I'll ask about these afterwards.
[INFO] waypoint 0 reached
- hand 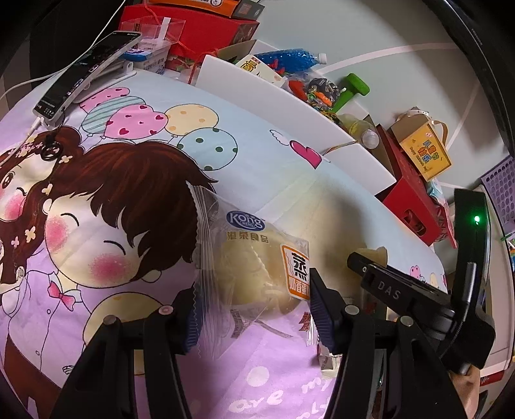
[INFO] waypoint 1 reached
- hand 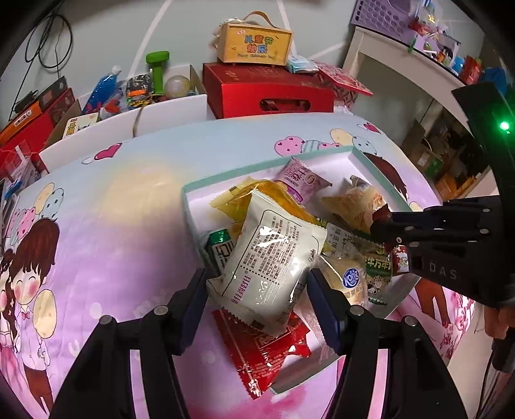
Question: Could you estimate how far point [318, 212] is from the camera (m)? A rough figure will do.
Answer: 0.23 metres

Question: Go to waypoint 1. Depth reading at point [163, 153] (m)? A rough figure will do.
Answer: 0.28 metres

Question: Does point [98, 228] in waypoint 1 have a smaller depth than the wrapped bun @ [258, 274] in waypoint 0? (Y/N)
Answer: N

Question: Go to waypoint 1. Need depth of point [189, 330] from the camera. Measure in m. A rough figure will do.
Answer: 0.08 metres

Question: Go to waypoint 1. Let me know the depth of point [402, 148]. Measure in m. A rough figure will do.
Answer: 1.27 metres

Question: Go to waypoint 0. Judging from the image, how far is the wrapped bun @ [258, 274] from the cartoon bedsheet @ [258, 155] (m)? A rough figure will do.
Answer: 0.16 metres

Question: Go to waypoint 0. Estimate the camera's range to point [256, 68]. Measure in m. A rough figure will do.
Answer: 0.31 metres

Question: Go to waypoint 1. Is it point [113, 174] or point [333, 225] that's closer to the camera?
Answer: point [333, 225]

